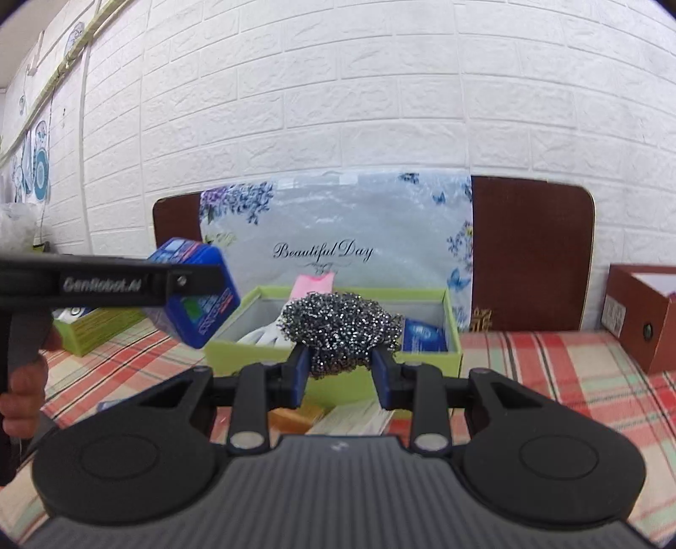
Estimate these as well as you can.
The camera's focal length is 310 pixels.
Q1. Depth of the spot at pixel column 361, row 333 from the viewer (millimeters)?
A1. 132 millimeters

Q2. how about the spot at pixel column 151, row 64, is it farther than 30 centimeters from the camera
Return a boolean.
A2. True

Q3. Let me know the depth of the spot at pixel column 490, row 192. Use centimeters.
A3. 40.2 centimeters

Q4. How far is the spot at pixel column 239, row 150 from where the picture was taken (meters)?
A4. 0.518 meters

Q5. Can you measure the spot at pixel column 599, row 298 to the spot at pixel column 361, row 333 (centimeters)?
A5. 50.7 centimeters

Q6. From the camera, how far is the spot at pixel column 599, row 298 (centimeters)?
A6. 39.5 centimeters

